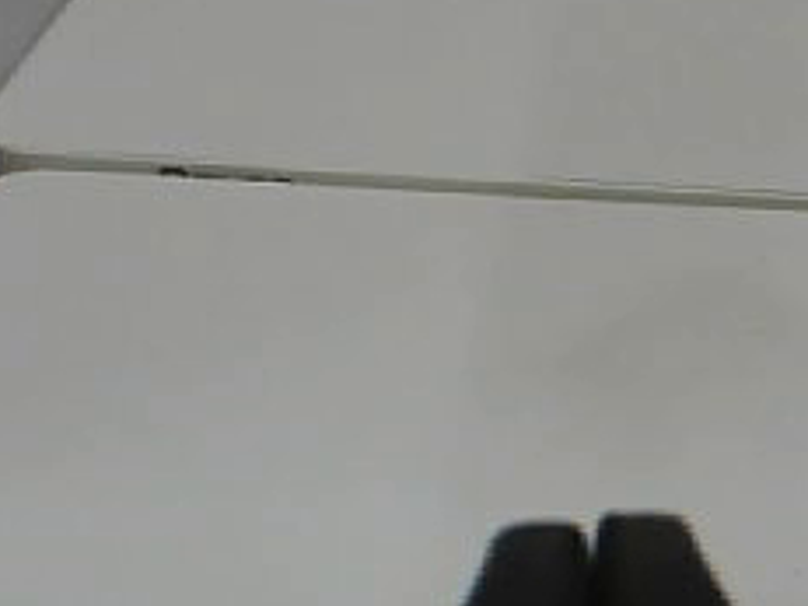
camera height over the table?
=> 34.0 centimetres
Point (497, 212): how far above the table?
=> 0.0 centimetres
